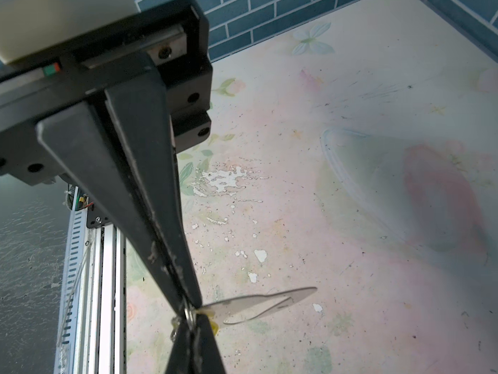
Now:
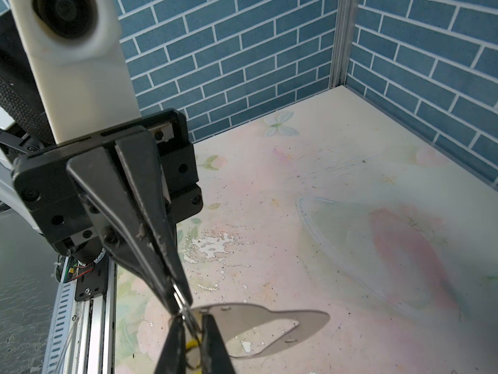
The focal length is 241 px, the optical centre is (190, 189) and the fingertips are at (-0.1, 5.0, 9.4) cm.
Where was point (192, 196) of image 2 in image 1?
[200, 128]
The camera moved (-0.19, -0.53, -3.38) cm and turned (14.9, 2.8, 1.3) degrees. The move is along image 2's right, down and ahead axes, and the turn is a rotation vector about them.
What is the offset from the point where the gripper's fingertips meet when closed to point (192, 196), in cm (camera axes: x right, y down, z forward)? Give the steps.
In image 1: (200, 128)
Lens distortion: small, but non-square pixels can throw off triangulation
Depth ≈ 16.1 cm
Right of the camera = (x − centre x) × depth ÷ focal length = (192 − 190) × 16.1 ÷ 241 = 0.1 cm
Down from the camera = (y − centre y) × depth ÷ focal length = (196 − 189) × 16.1 ÷ 241 = 0.5 cm
From the fingertips = (right, down, depth) − fingertips = (0.1, 0.5, 16.1) − (-0.1, 5.0, 9.4) = (0.2, -4.5, 6.7) cm
Would the fingertips close on that exact spot? no
